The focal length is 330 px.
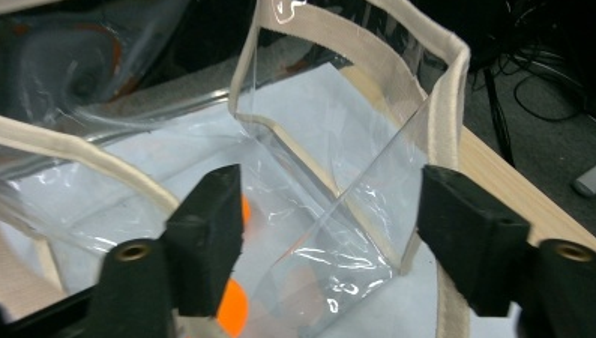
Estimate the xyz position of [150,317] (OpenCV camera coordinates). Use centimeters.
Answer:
(-2.2, 2.2, 4.9)

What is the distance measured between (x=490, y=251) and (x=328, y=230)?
9.35 inches

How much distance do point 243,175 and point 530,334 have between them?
0.29 metres

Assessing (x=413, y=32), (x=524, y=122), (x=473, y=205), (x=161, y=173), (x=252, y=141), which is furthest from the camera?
(x=524, y=122)

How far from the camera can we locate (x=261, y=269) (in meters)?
0.28

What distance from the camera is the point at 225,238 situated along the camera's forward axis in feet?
0.26

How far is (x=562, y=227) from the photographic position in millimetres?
334

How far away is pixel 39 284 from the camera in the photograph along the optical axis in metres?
0.14

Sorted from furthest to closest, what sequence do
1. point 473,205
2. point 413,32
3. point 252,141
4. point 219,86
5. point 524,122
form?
point 524,122, point 252,141, point 219,86, point 413,32, point 473,205

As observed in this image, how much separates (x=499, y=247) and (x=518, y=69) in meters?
1.76

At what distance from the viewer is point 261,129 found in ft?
1.18

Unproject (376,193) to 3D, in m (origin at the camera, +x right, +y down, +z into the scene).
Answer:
(0.078, 0.024, 0.324)

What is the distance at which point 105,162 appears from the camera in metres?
0.12

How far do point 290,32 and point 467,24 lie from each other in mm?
1363

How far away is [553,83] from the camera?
140.7 centimetres

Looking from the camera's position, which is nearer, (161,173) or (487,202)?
(487,202)

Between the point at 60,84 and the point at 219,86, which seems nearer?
the point at 60,84

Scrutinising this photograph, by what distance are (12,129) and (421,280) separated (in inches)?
11.21

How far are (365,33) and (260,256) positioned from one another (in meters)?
0.20

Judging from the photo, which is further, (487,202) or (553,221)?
(553,221)

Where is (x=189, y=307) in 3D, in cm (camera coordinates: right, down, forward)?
(-2.3, 3.0, 7.0)

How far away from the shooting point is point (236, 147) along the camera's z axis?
1.155 ft

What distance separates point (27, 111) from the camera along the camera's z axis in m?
0.20
